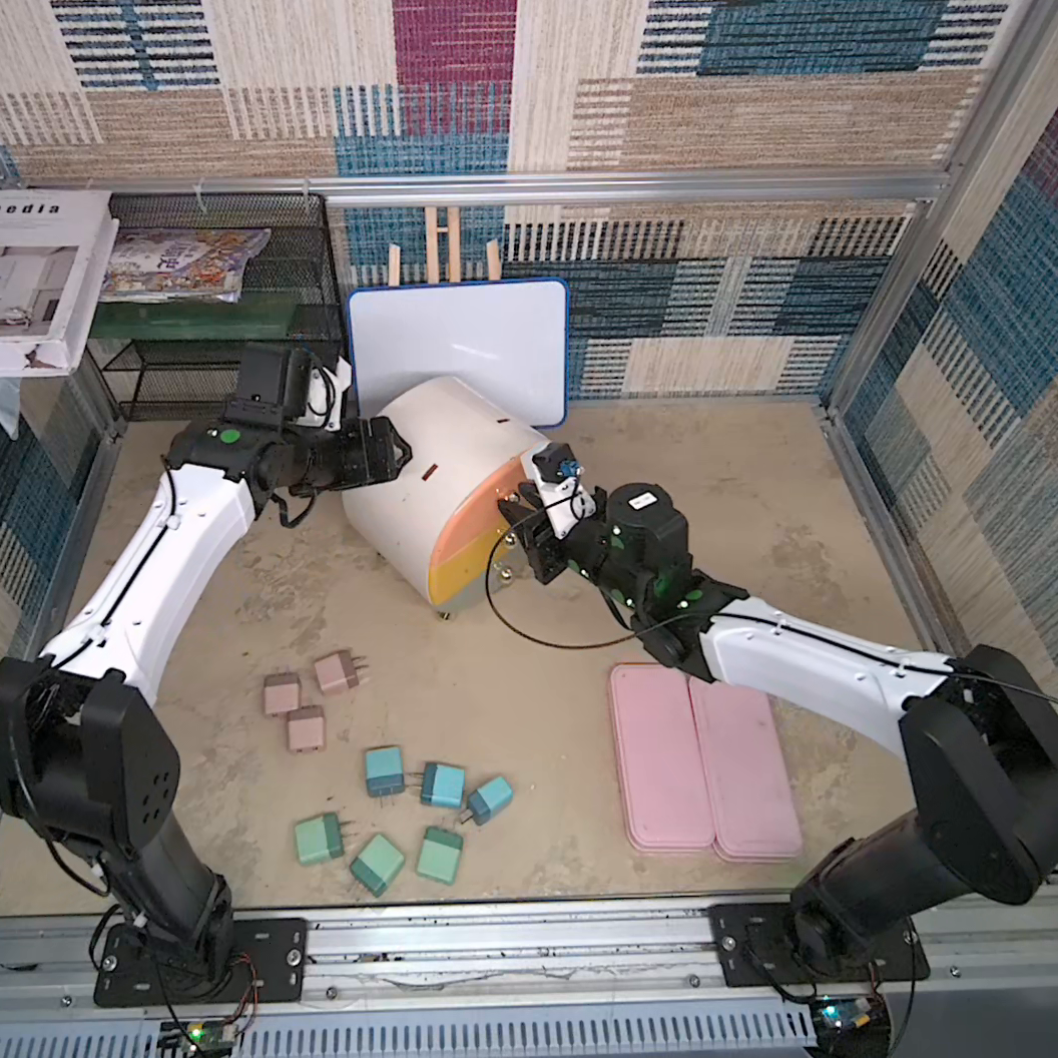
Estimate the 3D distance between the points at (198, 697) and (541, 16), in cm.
87.6
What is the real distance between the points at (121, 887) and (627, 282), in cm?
94.6
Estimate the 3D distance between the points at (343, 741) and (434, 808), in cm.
13.5
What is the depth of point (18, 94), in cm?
86.9
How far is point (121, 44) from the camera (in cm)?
82.9
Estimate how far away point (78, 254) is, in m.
0.801
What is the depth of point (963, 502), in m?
0.978
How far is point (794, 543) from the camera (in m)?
1.063
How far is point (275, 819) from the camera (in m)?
0.835
